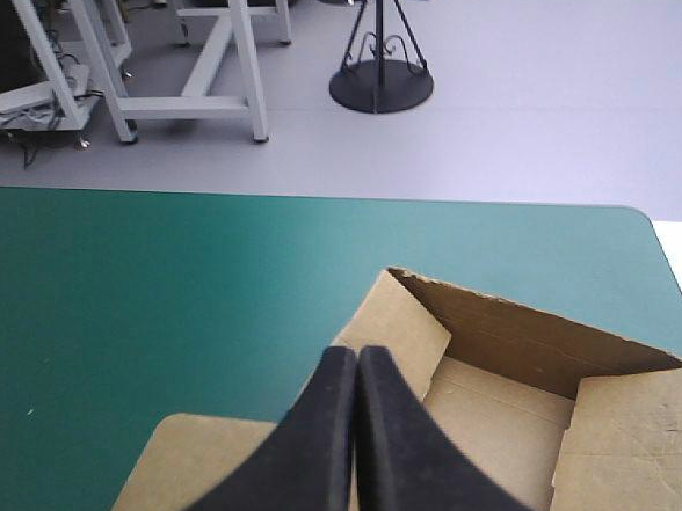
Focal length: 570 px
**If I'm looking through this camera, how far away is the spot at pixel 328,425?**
I'd estimate 8.7 cm.

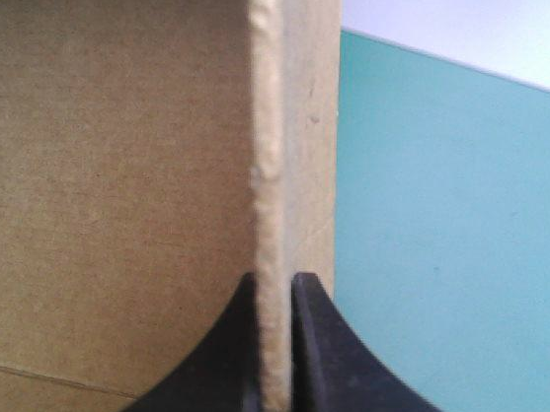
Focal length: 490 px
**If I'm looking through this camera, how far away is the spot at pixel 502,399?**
I'd estimate 39.2 cm.

